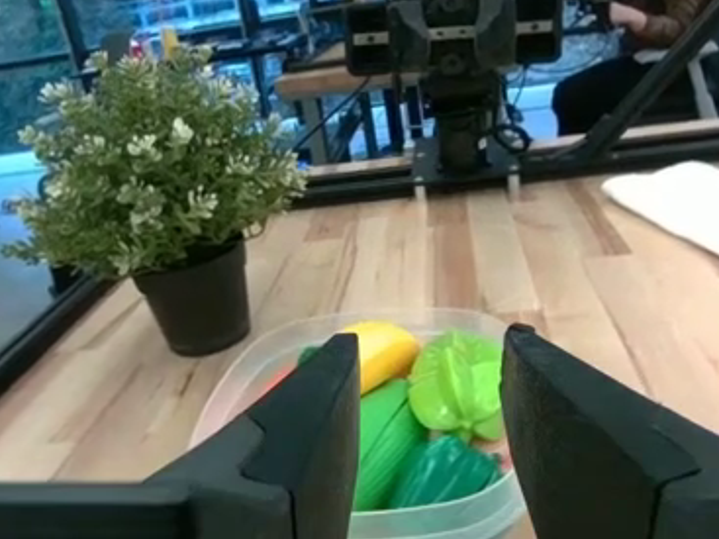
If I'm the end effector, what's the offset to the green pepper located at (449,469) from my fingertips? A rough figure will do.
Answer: 0.02 meters to the right, then 0.12 meters down, then 0.12 meters forward.
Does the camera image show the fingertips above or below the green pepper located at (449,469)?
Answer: Above.
